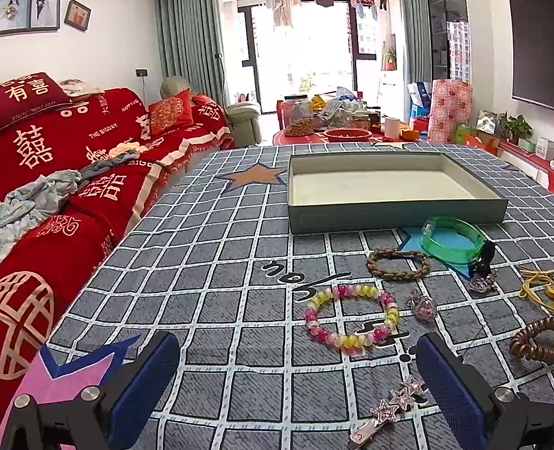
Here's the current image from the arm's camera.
The z-distance from the camera to the point at (x=238, y=281) is 25.7 centimetres.
The vector from the point at (x=136, y=424) to the point at (x=238, y=281) has a length of 19.5 centimetres.
From the viewpoint of this photo, the point at (x=466, y=311) is 18.5 centimetres away.
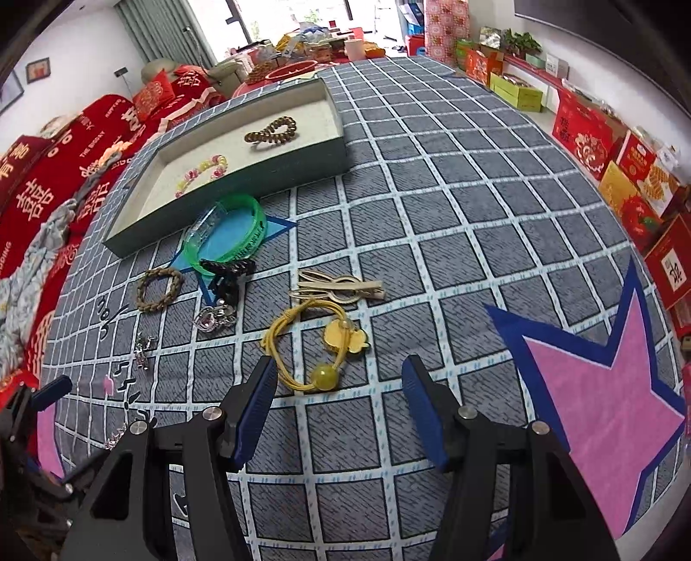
The z-distance from the camera to the point at (x=274, y=415) is 12.9 centimetres.
The vector from the point at (x=418, y=254) to the point at (x=145, y=201) has a length of 36.8 centimetres.
From the viewpoint of this photo, the point at (x=232, y=418) is 7.4 centimetres away.
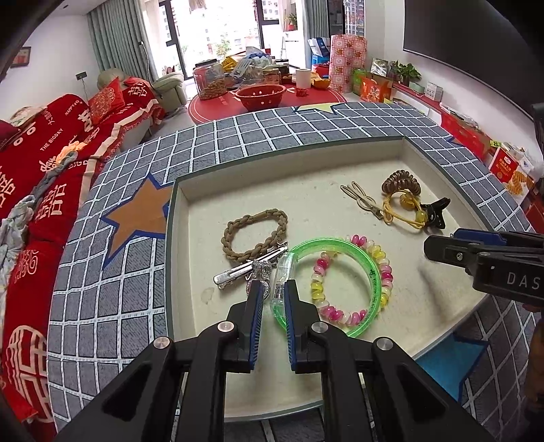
The z-distance from the camera to the point at (x=347, y=196) is 20.1 centimetres.
The vector from the point at (x=400, y=291) to the point at (x=313, y=203) has a length of 11.3 centimetres.
From the viewpoint of this photo, the point at (x=330, y=285) is 14.7 centimetres away.
